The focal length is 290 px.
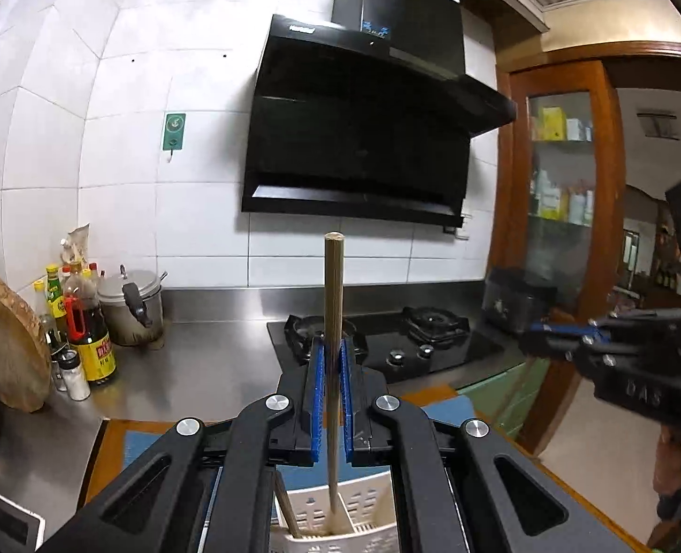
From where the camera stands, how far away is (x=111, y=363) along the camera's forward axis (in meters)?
0.53

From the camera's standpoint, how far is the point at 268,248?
3.233 feet

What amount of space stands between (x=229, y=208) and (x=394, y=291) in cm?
72.1

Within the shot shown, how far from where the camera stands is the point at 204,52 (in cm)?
69.8

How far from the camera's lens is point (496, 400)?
2.796 ft

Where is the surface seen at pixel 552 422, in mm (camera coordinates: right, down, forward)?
(1023, 704, 981)

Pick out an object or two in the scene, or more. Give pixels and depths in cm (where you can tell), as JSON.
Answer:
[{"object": "white slotted utensil holder", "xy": [368, 541]}, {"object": "range hood", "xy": [368, 133], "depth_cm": 90.7}, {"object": "wooden chopstick", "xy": [333, 298], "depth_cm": 10.7}]

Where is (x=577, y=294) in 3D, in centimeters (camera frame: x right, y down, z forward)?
(104.5, 8.2, 95.3)

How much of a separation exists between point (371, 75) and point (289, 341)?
84.6cm

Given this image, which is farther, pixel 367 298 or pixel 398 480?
pixel 367 298

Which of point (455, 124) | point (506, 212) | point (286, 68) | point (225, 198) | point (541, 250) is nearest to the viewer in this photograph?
point (286, 68)

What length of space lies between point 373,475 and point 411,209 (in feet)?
3.22

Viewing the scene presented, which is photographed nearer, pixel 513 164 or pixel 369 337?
pixel 369 337

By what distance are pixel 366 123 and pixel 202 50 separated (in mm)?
661

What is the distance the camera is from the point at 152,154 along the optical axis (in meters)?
0.75

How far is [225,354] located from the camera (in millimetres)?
757

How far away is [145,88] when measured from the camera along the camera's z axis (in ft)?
2.17

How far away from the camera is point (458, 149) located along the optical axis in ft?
3.47
